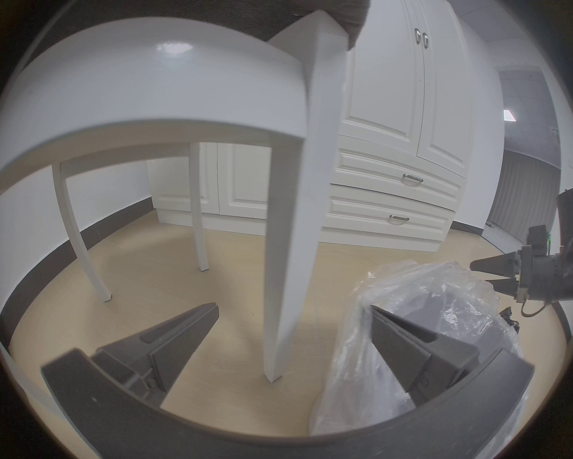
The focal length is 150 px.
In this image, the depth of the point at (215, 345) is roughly 10in.
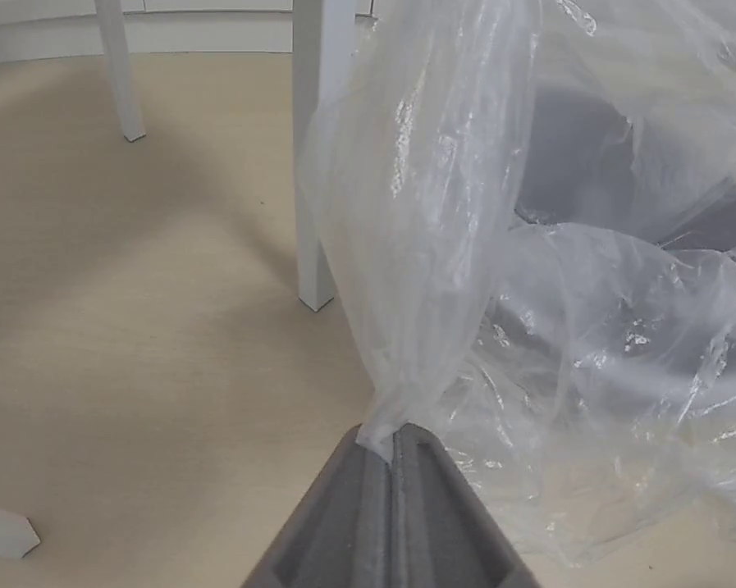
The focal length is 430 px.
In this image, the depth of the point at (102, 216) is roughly 18in.
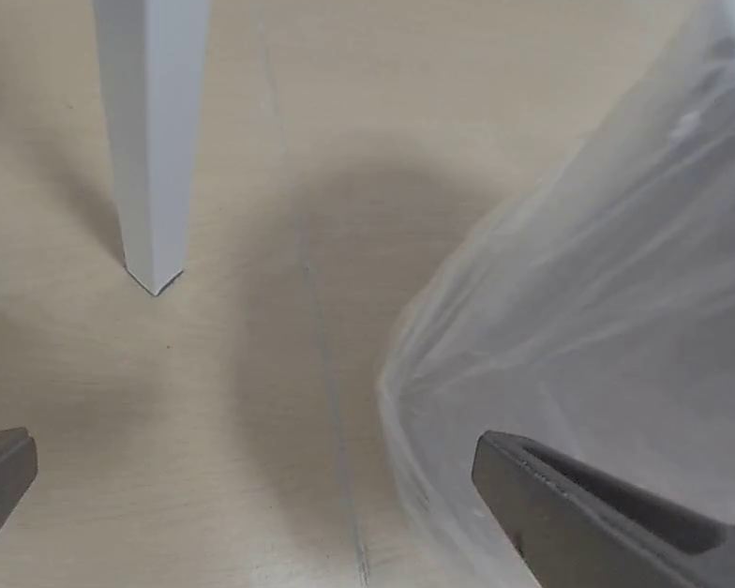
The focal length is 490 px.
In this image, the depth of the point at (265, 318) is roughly 11in.
